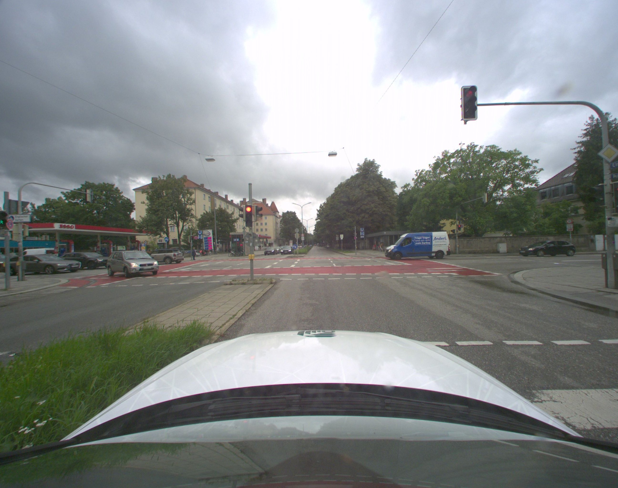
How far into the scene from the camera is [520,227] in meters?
25.4

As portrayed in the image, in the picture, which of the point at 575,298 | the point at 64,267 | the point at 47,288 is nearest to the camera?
the point at 575,298

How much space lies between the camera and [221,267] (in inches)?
679

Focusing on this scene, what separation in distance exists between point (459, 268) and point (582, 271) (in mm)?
4573

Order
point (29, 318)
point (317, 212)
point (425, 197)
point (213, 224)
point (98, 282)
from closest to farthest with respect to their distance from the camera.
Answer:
1. point (29, 318)
2. point (98, 282)
3. point (425, 197)
4. point (213, 224)
5. point (317, 212)

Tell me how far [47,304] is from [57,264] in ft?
47.5

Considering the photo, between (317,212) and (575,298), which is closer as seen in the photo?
(575,298)

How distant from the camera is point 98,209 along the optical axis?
56.1 meters

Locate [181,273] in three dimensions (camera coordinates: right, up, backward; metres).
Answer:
(-8.41, -1.92, -14.75)

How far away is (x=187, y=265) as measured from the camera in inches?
844

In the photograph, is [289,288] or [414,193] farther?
[414,193]

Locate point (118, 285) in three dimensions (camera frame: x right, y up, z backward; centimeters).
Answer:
(-900, -194, -1067)

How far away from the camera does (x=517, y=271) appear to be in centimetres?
1113

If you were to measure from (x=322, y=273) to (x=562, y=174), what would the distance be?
171 ft

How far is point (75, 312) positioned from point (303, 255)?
86.7 feet

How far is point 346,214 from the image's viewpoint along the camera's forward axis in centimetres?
4991

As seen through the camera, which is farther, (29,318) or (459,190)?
(459,190)

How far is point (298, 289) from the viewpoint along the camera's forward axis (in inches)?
308

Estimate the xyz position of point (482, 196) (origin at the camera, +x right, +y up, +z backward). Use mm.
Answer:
(18264, 4937, -24998)

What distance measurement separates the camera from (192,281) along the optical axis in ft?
36.1

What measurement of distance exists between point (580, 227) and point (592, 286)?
40.3 meters

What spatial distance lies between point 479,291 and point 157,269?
53.7ft

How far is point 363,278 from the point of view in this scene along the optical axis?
32.8 feet
